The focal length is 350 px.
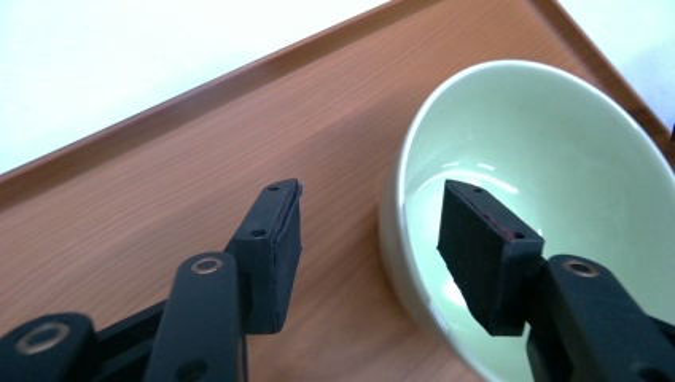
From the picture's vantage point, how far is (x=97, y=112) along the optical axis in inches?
5.85

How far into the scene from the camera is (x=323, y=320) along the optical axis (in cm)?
14.7

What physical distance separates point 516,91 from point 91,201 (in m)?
0.182

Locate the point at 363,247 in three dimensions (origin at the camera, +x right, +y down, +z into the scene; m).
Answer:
(0.013, 0.027, 0.161)

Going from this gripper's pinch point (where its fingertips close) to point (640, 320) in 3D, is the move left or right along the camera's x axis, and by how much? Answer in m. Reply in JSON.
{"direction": "right", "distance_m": 0.038}

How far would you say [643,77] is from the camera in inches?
10.14

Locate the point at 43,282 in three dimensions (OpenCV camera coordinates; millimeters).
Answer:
(-108, 34, 126)

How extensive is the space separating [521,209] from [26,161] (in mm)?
226

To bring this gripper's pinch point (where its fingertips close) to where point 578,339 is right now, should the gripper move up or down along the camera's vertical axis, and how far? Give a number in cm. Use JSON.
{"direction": "down", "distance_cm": 1.7}

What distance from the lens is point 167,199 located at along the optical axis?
145 millimetres

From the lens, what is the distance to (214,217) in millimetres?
148

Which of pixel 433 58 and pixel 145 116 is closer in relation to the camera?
pixel 145 116

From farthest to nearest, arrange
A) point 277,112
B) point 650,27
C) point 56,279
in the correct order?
point 650,27 → point 277,112 → point 56,279

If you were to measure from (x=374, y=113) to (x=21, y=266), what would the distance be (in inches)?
6.45

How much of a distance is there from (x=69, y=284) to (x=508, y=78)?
0.620 feet

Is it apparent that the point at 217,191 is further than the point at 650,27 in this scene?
No

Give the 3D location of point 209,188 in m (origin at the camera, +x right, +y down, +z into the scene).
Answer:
(-0.056, -0.001, 0.151)

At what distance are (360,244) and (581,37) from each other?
212mm

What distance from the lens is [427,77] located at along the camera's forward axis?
0.658ft

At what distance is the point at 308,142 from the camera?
0.169m

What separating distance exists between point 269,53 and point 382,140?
2.94 inches

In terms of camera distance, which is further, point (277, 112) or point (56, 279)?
point (277, 112)

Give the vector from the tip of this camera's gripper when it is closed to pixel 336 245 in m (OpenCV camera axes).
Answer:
(-0.010, 0.019, 0.046)

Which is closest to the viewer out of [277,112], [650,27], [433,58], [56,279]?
[56,279]

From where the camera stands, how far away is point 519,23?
0.235m

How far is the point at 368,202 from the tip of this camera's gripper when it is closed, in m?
0.056

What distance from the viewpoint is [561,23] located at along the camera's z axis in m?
0.234
